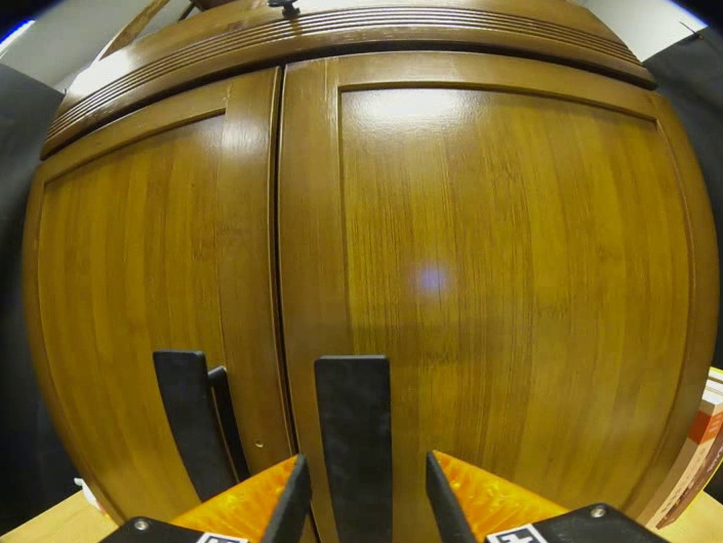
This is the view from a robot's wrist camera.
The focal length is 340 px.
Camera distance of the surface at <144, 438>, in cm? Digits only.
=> 18.2
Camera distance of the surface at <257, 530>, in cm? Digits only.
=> 6.8
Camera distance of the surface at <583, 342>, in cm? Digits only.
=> 15.2
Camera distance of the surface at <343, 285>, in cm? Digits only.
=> 17.0
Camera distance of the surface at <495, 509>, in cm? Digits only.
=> 7.2
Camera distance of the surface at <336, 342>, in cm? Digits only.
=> 17.0
